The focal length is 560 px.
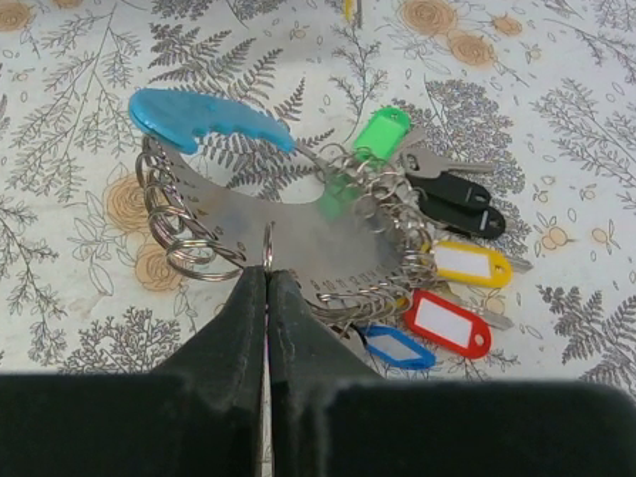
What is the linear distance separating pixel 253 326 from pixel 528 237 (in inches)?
9.64

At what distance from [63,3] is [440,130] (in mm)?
263

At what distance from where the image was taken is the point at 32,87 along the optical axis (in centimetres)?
32.1

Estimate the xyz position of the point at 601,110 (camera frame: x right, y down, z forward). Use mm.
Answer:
(178, -81, 362)

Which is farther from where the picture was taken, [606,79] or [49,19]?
[606,79]

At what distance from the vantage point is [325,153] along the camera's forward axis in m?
0.323

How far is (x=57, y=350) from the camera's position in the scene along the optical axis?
0.254 m

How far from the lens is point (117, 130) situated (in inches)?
12.36

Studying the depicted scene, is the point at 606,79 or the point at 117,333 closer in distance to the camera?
the point at 117,333

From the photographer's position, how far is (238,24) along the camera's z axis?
36.3 cm

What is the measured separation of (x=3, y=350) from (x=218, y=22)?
9.49 inches

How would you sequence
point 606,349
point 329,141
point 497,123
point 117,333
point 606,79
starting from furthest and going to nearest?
point 606,79 > point 497,123 > point 329,141 > point 606,349 > point 117,333

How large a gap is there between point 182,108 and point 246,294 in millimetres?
100

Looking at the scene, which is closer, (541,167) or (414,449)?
(414,449)

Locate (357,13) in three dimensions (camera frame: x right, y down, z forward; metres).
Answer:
(0.027, -0.155, 0.380)

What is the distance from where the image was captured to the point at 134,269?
277 mm

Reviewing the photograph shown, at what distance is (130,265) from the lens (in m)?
0.277

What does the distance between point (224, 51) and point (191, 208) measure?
0.214 metres

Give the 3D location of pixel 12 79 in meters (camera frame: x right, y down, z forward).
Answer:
(-0.188, -0.098, 0.322)

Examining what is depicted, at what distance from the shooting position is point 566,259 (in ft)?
1.012

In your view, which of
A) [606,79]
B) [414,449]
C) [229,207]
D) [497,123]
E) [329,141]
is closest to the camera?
[414,449]

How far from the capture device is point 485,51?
1.232 ft

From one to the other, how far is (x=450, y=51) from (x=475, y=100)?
4.2cm
